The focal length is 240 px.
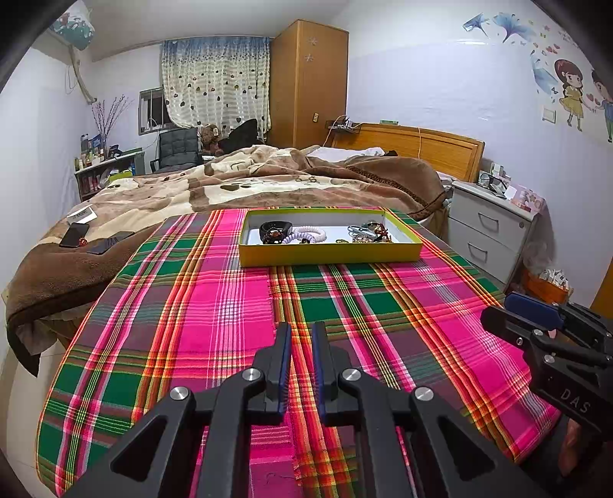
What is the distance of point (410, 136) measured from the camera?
4.413 feet

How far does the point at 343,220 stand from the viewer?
46.0cm

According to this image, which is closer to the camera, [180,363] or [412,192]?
[180,363]

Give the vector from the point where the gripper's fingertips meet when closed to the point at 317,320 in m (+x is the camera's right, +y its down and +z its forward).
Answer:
(0.015, 0.020, 0.109)

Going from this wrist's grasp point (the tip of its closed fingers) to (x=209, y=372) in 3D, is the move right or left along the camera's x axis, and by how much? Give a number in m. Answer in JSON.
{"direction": "left", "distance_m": 0.080}

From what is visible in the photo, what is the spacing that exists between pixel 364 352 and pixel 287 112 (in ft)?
7.713

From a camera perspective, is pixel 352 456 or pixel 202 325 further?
pixel 202 325

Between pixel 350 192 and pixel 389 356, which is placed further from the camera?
pixel 350 192

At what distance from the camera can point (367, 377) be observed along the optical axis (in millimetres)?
77

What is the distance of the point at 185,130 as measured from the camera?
1.996m

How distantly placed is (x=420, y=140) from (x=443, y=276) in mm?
1418

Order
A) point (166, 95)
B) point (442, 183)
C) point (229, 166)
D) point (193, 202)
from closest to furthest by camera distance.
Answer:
point (193, 202) → point (442, 183) → point (229, 166) → point (166, 95)

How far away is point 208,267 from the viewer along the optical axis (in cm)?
31.6

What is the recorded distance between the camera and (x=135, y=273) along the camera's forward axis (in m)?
0.287

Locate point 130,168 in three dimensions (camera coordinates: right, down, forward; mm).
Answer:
(-1744, -997, 1726)

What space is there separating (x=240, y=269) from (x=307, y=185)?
0.779m

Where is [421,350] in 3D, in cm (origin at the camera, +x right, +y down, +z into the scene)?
(11.6, 8.2, 20.2)

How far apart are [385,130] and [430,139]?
0.439 meters

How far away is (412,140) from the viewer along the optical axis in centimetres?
133.7

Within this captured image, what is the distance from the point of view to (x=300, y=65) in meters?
1.568

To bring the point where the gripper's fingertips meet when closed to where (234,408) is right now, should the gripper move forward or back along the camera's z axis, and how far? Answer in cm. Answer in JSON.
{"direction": "back", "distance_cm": 7.1}

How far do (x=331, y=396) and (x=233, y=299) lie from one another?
0.207 metres

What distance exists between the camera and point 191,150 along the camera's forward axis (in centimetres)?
211.2

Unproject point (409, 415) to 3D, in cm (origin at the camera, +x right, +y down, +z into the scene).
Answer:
(3.5, 4.9, 6.1)

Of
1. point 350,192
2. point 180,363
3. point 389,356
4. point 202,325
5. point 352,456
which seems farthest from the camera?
point 350,192

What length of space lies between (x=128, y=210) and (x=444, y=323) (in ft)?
3.101

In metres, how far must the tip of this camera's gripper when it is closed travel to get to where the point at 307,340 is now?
0.092
